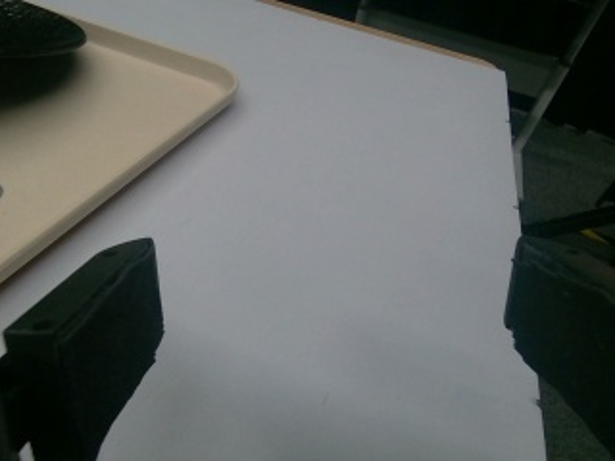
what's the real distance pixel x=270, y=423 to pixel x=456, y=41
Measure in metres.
That's roughly 1.802 metres.
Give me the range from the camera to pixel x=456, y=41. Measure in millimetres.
I'd say 1637 millimetres.
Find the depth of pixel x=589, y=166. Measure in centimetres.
The depth is 175.2 centimetres.
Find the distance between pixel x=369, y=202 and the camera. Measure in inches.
Maybe 9.4 inches.
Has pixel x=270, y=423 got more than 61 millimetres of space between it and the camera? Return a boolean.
true
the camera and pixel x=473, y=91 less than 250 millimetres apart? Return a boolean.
false
